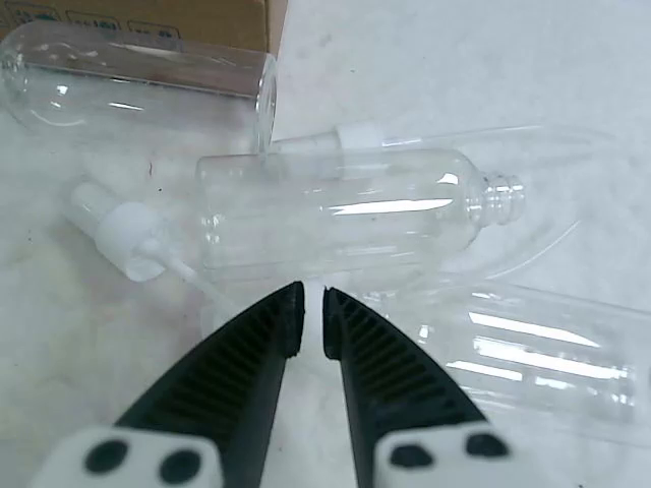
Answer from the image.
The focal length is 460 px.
- depth from camera for the surface at x=198, y=376
Round it. Write numbers in words.
- four inches
- What is the true 3D distance from the surface at x=450, y=291 to the surface at x=198, y=376? Round it. Write numbers in words.
- five inches
- Depth reading at the surface at x=418, y=271? Round it. Write numbers in words.
- eight inches
- Which is closer to the camera if you compare the surface at x=310, y=407 and the surface at x=569, y=283?
- the surface at x=310, y=407
- Please estimate how far the surface at x=569, y=283 lies from the surface at x=310, y=407. Round it. Write numbers in words.
- five inches
- I need to know which is nearer the camera, the surface at x=450, y=291 or the surface at x=554, y=81.
- the surface at x=450, y=291
- How much distance separates the camera from the surface at x=323, y=387? Round it. Write numbers in words.
- seven inches
- dist the surface at x=418, y=271 to the surface at x=554, y=81? Round it. Write numbers in words.
- six inches
